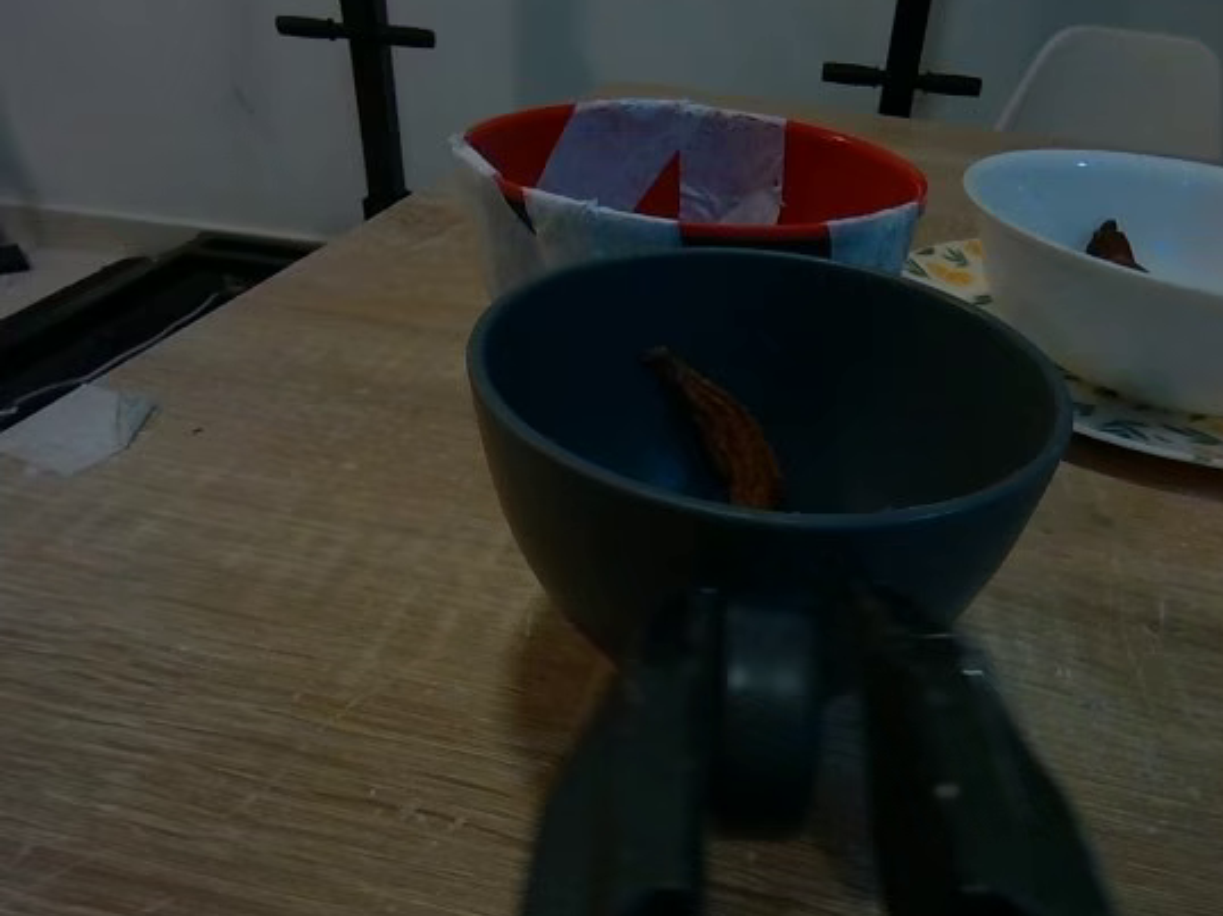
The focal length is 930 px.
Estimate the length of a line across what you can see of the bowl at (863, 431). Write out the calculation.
Actual size ≈ 8.1 cm
Edge pixels: (490, 467), (1069, 412)
Size in pixels = √((1069 − 490)² + (467 − 412)²) = 582 px
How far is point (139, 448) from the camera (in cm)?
23.3
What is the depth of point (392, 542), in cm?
21.0
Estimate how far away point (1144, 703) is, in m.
0.185
